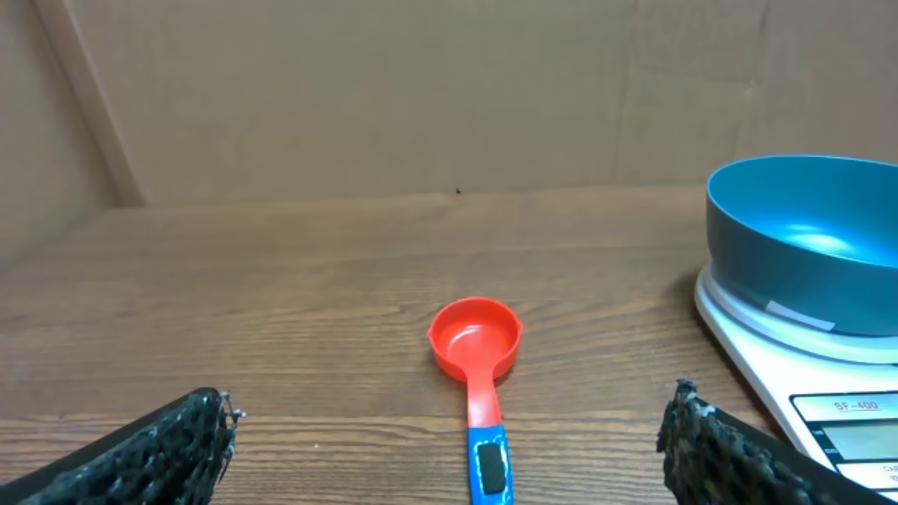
Q: Suppose you stand behind the camera facing the same way. Which shoulder, right or left, is the blue bowl at <803, 209> farther from?
A: left
Q: Tapping the blue bowl at <803, 209> on its right edge sends it which way, toward the centre or away from the centre of the image?
A: toward the centre
